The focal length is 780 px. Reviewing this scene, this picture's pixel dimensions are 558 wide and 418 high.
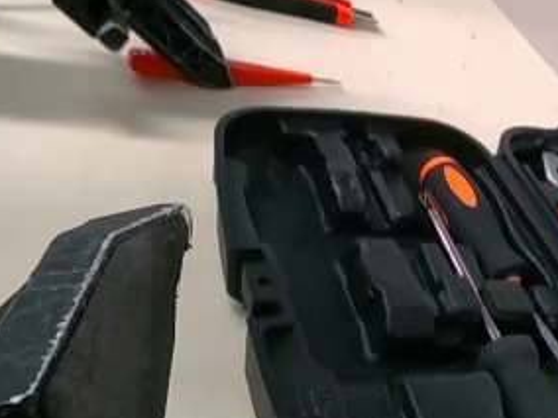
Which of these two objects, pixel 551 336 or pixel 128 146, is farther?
pixel 128 146

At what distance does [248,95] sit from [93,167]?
111mm

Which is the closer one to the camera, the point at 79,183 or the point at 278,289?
the point at 278,289

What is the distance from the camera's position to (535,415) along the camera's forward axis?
0.830 feet

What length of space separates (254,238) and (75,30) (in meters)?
0.215

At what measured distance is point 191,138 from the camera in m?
0.383

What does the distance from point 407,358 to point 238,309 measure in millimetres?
66

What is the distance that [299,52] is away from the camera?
48.7cm

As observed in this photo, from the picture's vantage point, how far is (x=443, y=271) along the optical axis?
12.11 inches

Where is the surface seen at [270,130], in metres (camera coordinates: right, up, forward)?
(-0.003, 0.037, 0.365)

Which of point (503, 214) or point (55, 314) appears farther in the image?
point (503, 214)

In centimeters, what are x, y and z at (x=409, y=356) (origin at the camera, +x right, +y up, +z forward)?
(4.8, -5.4, 28.0)

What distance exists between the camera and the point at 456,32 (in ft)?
1.880

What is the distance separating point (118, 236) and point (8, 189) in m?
0.263

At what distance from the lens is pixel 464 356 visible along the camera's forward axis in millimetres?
281

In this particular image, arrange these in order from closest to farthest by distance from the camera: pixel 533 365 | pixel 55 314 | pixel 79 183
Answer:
pixel 55 314, pixel 533 365, pixel 79 183

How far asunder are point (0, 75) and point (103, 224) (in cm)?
33.8

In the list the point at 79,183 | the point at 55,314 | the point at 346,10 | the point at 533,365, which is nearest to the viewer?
the point at 55,314

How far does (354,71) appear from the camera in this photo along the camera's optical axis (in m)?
0.481

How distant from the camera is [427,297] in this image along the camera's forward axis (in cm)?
29.2

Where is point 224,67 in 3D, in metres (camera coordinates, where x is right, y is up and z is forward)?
(-0.027, 0.075, 0.415)

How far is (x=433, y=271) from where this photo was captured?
30.8 centimetres

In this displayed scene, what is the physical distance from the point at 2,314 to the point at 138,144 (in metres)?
0.306
